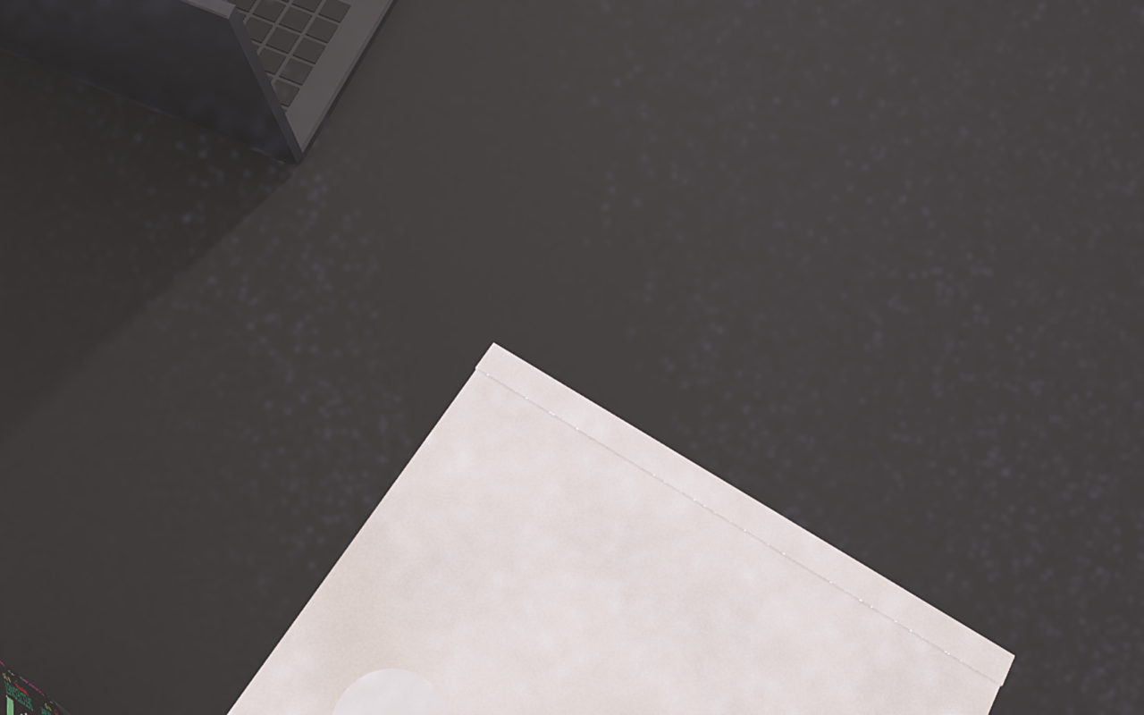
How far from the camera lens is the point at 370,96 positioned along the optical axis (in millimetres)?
825

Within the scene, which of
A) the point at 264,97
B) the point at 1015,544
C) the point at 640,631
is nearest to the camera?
the point at 640,631

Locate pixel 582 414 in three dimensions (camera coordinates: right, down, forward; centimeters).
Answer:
(0.4, 2.1, 45.6)

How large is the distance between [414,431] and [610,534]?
12.17 inches

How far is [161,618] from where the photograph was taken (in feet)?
2.181

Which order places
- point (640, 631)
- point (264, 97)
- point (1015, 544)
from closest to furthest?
point (640, 631) < point (264, 97) < point (1015, 544)

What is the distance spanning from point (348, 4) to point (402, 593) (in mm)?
534

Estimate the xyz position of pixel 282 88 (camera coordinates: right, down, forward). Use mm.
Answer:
(-185, -172, 804)

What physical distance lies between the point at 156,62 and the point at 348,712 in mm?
461

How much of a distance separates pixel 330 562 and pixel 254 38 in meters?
0.353

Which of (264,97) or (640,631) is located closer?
(640,631)

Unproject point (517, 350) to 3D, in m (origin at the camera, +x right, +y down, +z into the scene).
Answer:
(-0.033, -0.004, 0.759)

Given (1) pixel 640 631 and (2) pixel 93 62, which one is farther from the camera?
(2) pixel 93 62

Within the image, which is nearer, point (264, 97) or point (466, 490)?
point (466, 490)

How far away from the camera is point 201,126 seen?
31.18 inches

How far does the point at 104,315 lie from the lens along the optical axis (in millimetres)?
735

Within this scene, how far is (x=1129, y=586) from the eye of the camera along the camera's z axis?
74.2 cm

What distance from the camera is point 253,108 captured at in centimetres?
71.6

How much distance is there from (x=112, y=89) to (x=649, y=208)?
34.8 cm

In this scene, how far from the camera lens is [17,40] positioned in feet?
2.523

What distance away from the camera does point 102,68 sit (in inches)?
29.74

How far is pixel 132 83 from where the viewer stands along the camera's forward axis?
0.761 m

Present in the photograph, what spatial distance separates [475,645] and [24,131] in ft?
1.750
